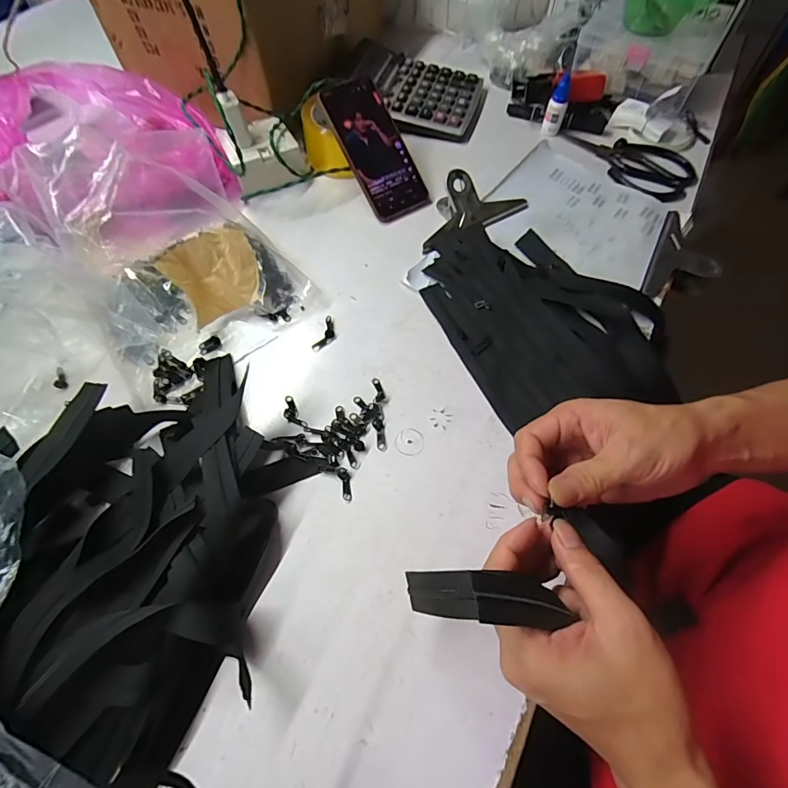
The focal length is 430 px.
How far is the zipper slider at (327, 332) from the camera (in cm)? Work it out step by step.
Edge pixels: (331, 316), (314, 351)
Actual span across the view ≈ 4.0 cm
Span in pixels = √((331 − 314)² + (351 − 316)²) = 39 px
Distance from the camera = focal length × actual span / span in pixels = 430 × 4.0 / 39 = 44.1 cm
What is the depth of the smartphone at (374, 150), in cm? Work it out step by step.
Edge pixels: (342, 81), (406, 214)
Actual span across the view ≈ 18.0 cm
Span in pixels = √((406 − 342)² + (214 − 81)²) = 148 px
Distance from the camera = focal length × actual span / span in pixels = 430 × 18.0 / 148 = 52.3 cm
